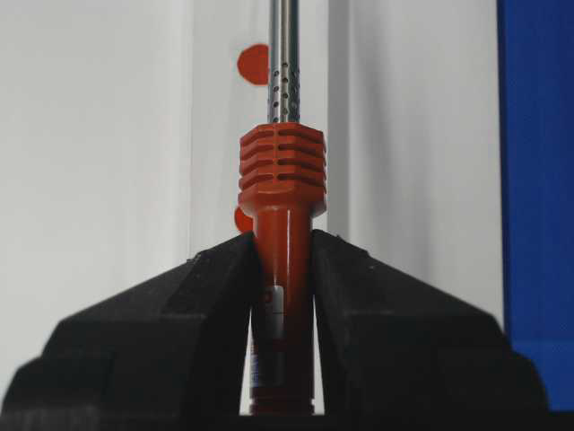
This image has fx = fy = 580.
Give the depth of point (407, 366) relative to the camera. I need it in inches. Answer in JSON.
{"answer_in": 2.9}
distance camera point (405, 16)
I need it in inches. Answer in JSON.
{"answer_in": 10.8}
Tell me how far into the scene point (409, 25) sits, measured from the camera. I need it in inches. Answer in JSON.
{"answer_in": 10.8}
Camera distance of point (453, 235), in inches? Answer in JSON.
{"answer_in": 10.5}
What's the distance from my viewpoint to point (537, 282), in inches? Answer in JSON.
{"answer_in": 10.7}
